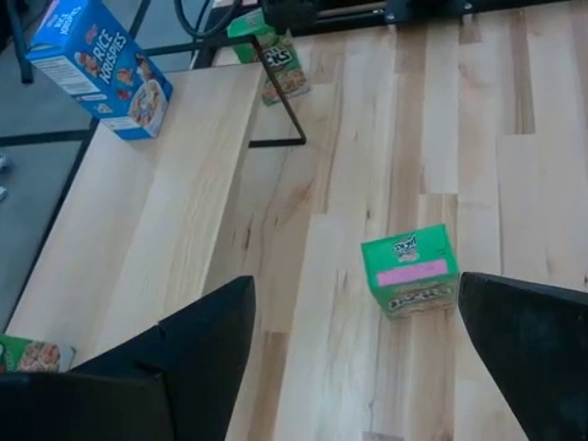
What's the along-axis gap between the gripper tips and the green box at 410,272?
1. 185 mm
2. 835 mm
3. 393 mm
1

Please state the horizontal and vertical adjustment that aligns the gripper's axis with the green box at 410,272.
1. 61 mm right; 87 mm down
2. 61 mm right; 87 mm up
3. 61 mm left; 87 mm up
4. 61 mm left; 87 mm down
1

